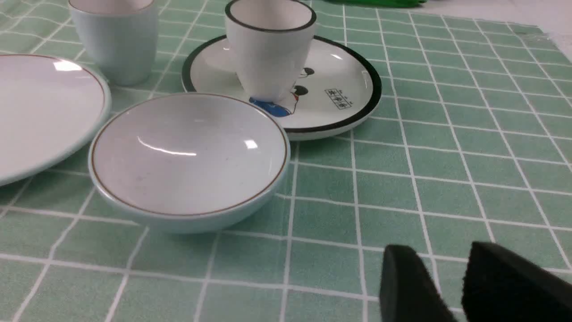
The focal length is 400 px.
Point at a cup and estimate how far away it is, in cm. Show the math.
Pixel: (255, 28)
Edge pixels: (230, 50), (308, 50)
Size in pixels = 308 − 230 = 78 px
True size ≈ 6.7 cm
Depth = focal length × true size / size in pixels = 400 × 6.7 / 78 = 34.4 cm
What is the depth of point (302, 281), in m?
0.252
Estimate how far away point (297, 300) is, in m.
0.242
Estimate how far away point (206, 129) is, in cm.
32.0
